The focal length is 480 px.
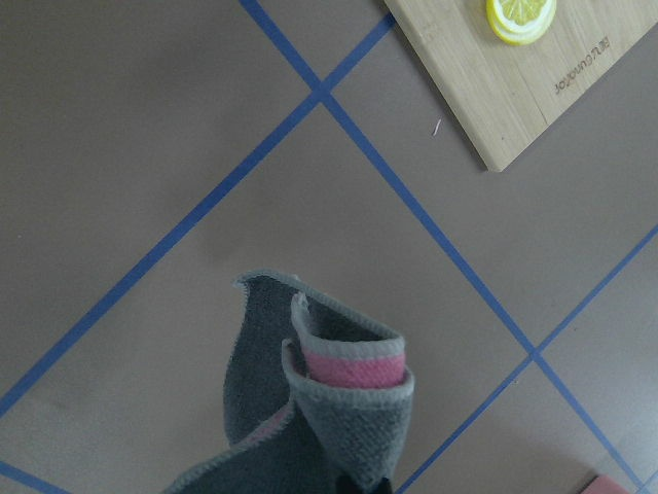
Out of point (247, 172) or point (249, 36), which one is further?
point (247, 172)

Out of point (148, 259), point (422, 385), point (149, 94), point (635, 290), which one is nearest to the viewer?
point (149, 94)

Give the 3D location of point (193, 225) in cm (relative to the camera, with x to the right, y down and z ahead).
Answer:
(-10.5, -1.8, 37.0)

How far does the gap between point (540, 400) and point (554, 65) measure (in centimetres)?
38.3

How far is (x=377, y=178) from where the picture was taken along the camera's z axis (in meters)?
0.411

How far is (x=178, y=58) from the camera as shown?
0.331 m

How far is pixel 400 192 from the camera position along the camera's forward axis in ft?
1.387

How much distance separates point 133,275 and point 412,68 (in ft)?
0.906

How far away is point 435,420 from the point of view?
52.6 centimetres

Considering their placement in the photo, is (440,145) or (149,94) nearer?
(149,94)

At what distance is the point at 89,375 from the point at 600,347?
0.561 meters

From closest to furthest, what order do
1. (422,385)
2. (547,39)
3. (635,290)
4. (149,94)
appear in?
(149,94) < (547,39) < (422,385) < (635,290)

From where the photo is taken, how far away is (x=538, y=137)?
45.2 cm

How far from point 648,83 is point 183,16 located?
1.467ft

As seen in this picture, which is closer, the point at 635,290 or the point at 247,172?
the point at 247,172

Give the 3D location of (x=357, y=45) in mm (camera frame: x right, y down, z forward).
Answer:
(21, -158, 370)

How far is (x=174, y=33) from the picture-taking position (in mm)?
325

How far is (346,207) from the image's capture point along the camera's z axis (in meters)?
0.410

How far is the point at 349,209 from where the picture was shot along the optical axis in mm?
411

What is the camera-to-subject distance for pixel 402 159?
413 mm

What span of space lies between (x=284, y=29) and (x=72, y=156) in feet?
0.572

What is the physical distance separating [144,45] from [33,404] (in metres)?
0.284

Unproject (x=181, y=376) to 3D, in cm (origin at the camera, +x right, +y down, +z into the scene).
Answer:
(-12.6, 10.7, 40.7)
